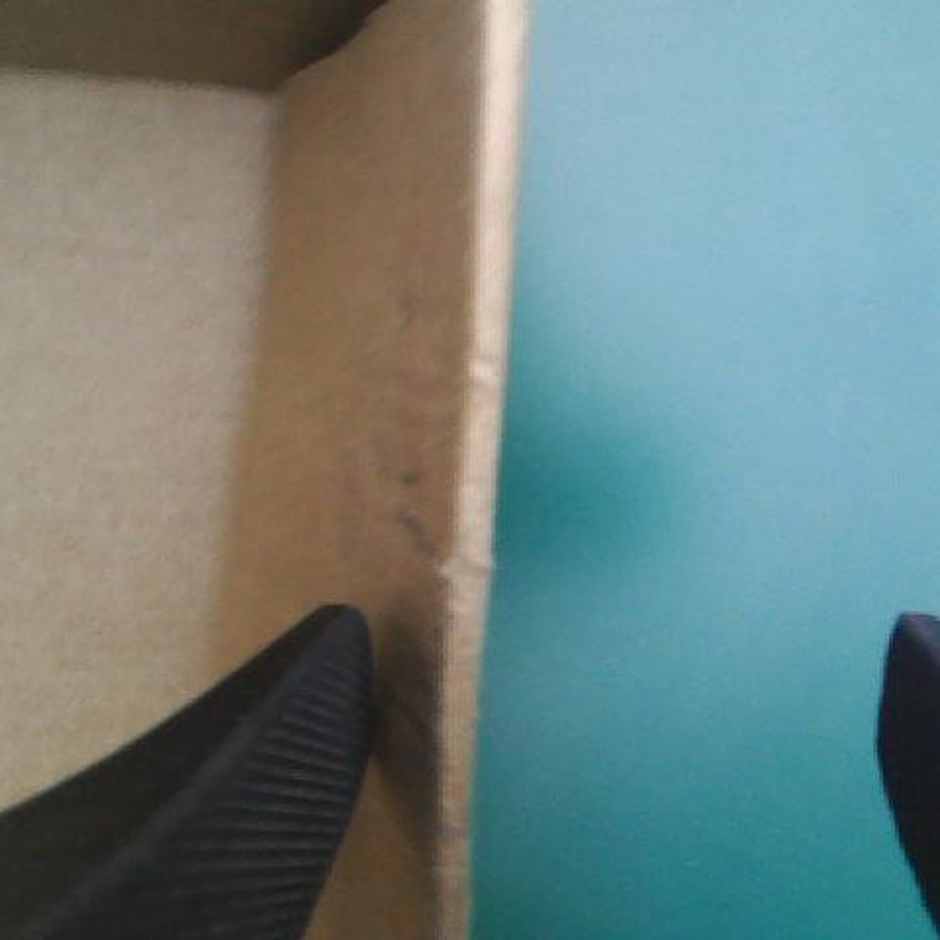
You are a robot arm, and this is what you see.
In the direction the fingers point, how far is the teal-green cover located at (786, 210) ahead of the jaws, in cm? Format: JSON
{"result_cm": 12.2}

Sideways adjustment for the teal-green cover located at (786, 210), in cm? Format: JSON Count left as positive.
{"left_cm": -3.7}

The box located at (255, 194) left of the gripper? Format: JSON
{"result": true}

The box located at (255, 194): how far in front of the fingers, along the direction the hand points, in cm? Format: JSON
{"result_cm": 9.7}

